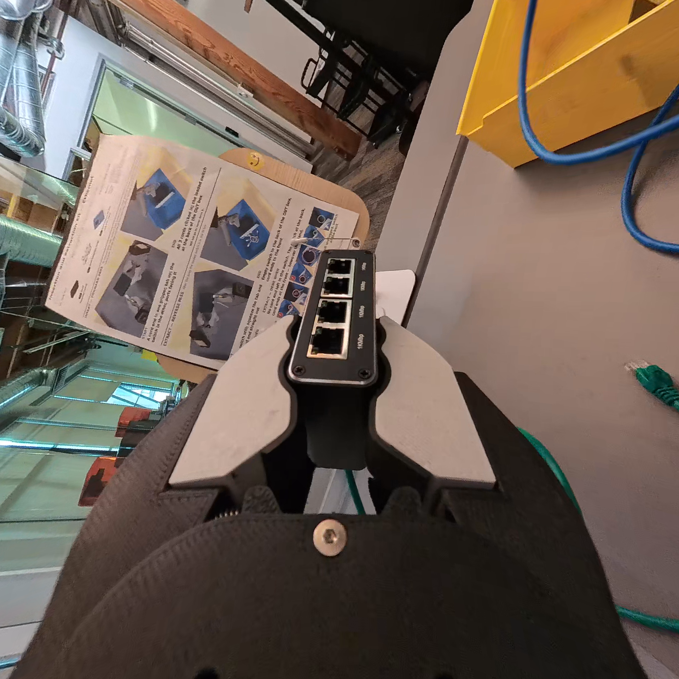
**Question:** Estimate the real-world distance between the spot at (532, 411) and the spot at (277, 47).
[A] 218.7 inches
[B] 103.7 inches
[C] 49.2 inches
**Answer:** A

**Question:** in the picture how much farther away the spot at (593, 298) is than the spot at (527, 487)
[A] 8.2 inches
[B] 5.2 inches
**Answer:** A

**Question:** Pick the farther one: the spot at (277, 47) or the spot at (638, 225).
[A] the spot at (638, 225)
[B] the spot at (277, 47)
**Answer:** B

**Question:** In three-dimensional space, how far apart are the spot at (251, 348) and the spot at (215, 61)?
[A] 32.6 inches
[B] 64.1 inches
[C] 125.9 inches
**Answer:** C

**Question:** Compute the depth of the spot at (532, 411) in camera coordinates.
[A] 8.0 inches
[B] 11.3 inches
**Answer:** B

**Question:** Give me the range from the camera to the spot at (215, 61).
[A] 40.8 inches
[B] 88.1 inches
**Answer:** B

